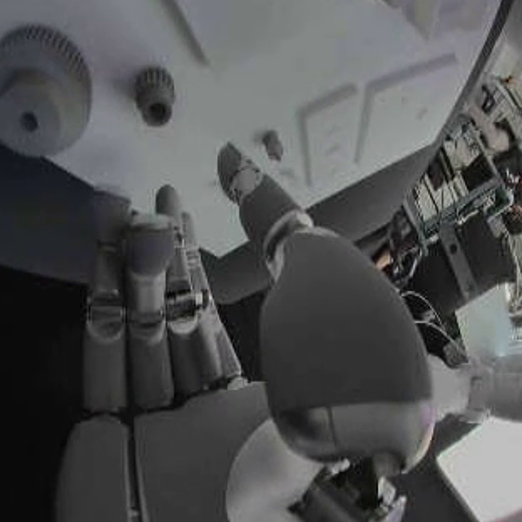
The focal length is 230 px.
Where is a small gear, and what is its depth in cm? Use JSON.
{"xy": [156, 94], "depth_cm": 9.6}
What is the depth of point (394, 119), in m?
0.19
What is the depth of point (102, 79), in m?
0.09
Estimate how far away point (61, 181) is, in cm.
12.9
